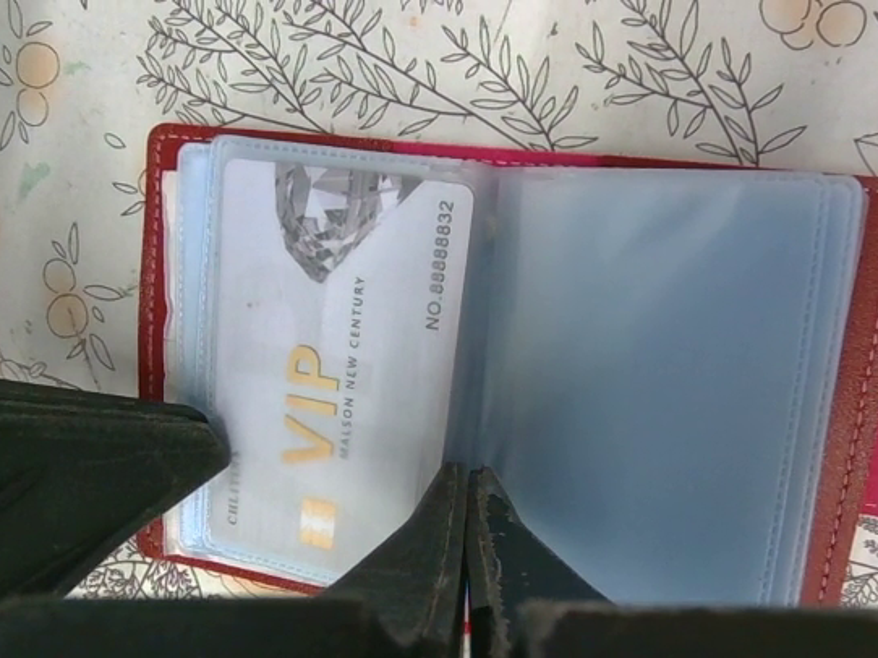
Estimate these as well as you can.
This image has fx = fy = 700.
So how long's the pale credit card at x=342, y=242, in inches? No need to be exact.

About 4 inches.

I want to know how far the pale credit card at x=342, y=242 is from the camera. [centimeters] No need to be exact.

About 14 centimeters.

